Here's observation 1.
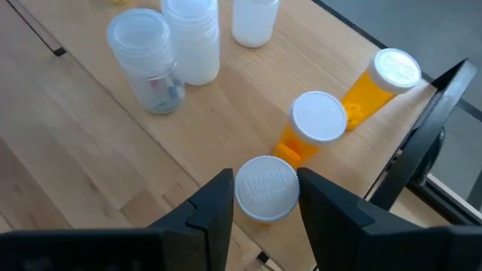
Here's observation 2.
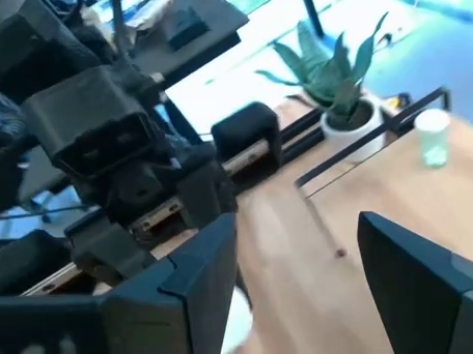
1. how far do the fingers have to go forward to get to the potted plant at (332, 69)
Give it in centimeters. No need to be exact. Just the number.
44
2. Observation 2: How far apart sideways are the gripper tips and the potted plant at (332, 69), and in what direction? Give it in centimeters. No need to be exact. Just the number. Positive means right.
8
